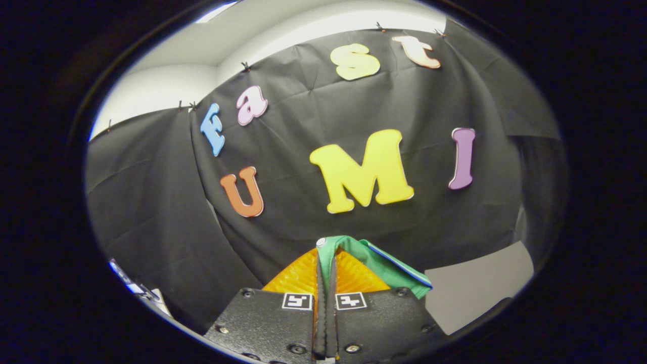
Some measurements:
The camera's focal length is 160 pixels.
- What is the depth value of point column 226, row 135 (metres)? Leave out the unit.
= 0.748
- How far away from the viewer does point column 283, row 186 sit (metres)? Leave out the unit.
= 0.721
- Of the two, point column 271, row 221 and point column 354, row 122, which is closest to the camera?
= point column 354, row 122
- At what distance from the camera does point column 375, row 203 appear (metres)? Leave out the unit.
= 0.637
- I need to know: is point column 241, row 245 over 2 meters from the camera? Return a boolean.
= False
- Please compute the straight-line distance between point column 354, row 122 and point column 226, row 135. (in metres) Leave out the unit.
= 0.699
